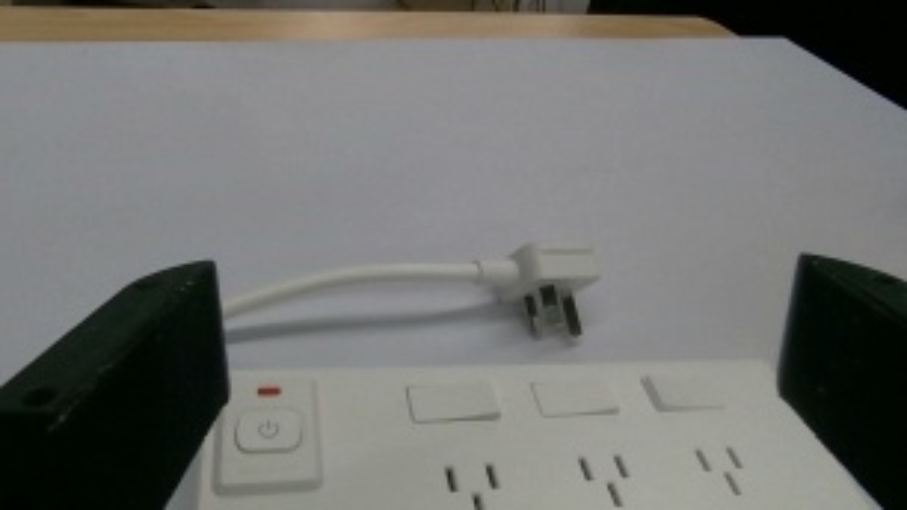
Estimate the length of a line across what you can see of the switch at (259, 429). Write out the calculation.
Physical size: about 1.8 cm
Edge pixels: (235, 429), (300, 429)
Size in pixels = 300 - 235 = 65 px
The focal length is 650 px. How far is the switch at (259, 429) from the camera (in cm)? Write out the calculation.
Depth = focal length * physical size / size in pixels = 650 * 1.8 / 65 = 18.0 cm
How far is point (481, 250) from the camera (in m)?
0.312
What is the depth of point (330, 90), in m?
0.399
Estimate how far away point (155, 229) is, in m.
0.276
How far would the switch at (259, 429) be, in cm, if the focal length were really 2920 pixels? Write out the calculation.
Depth = focal length * physical size / size in pixels = 2920 * 1.8 / 65 = 80.9 cm
